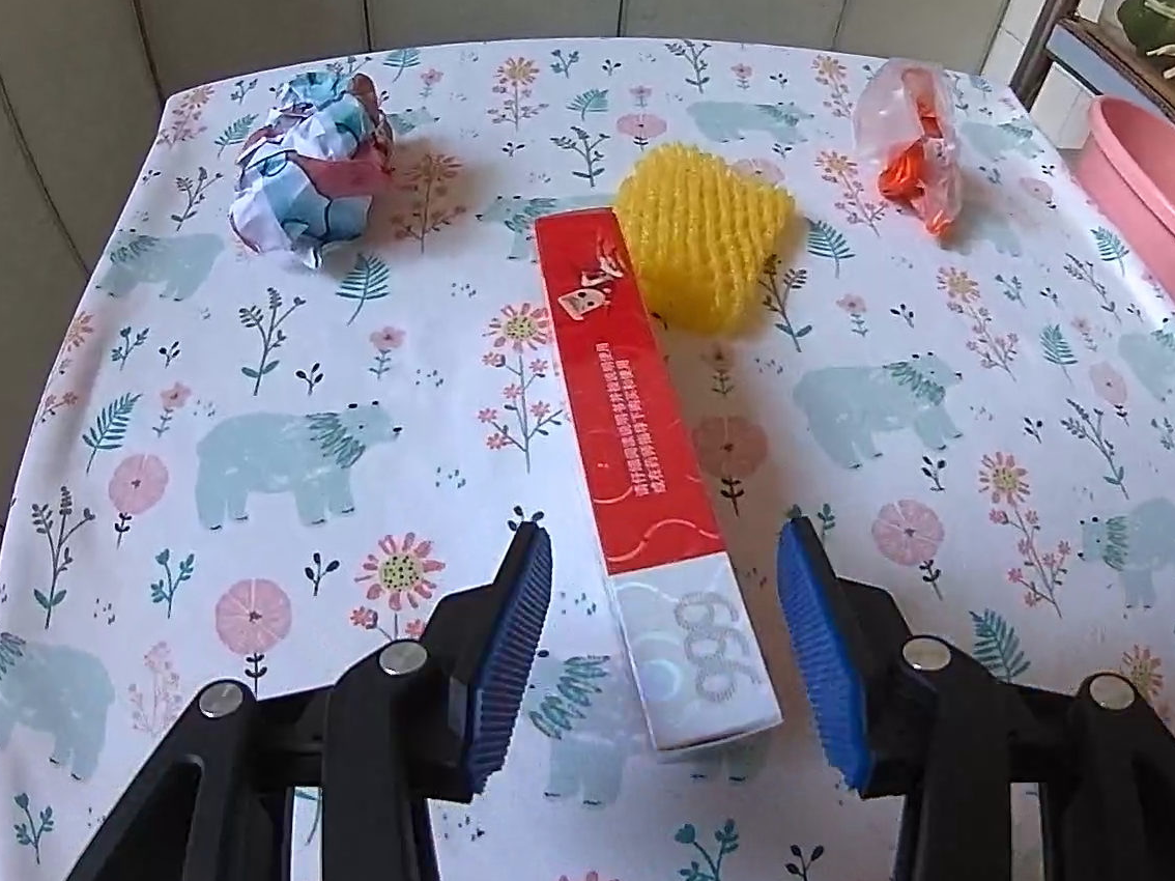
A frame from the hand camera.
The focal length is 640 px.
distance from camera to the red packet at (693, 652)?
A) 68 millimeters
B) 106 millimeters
B
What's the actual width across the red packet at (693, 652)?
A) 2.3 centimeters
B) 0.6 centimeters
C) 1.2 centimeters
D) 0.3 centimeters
A
